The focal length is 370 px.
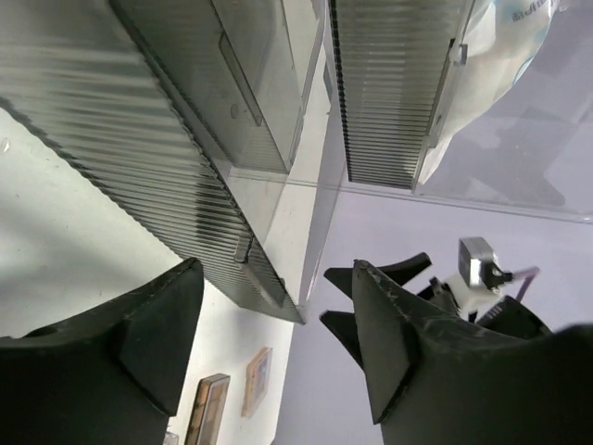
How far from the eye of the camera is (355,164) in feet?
0.870

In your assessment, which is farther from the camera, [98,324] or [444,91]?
[444,91]

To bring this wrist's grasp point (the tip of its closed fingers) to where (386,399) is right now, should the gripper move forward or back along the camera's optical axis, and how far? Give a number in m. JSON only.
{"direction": "back", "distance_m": 0.055}

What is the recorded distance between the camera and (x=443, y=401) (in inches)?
2.43

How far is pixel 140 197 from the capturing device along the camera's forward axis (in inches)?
4.56

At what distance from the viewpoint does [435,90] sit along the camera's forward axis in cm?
16.8

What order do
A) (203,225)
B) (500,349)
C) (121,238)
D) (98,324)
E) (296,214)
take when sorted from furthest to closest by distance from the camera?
(296,214), (121,238), (203,225), (98,324), (500,349)

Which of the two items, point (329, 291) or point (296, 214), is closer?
point (296, 214)

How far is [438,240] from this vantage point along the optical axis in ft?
2.422

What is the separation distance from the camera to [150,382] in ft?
0.311

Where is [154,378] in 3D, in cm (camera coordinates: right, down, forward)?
(-3.6, 4.1, 9.7)

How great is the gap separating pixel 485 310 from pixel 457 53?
13.54 inches

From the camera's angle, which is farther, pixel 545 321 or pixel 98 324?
pixel 545 321

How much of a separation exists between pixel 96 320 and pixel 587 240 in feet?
2.793

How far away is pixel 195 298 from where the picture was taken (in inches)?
5.43

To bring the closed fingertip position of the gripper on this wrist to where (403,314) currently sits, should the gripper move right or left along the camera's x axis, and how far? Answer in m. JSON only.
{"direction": "right", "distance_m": 0.033}

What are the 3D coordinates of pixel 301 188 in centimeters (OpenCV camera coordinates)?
(1.0, -3.1, 30.5)

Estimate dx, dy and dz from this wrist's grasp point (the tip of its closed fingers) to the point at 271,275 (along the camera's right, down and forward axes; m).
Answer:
(-0.002, 0.004, 0.003)

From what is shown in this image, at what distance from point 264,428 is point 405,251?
0.426 meters

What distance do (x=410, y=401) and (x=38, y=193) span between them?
16.1cm

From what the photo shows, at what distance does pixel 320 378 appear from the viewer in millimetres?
749

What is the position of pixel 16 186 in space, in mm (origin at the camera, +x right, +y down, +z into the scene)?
(-109, -16, 143)

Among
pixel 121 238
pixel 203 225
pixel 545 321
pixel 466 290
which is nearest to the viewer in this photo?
pixel 203 225

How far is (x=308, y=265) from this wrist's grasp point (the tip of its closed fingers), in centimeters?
13.0

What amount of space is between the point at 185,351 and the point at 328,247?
26.38 inches

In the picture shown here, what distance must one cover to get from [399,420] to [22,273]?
0.509 ft

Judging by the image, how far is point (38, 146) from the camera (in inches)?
5.89
